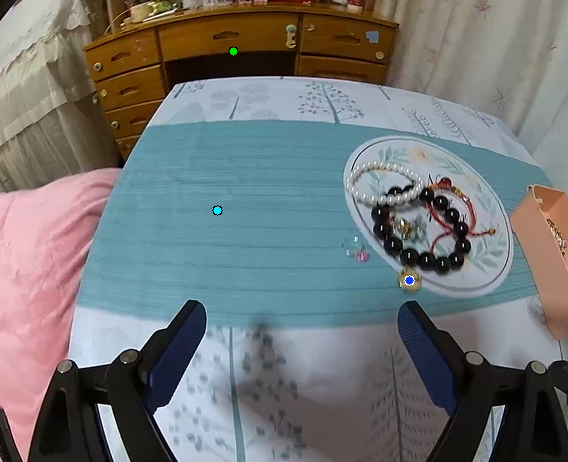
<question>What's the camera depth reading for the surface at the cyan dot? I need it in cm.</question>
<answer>20.4</answer>
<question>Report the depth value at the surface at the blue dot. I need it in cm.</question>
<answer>16.9</answer>
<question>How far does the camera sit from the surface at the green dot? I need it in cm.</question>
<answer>71.3</answer>
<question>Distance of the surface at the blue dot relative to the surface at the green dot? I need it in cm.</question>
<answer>88.9</answer>
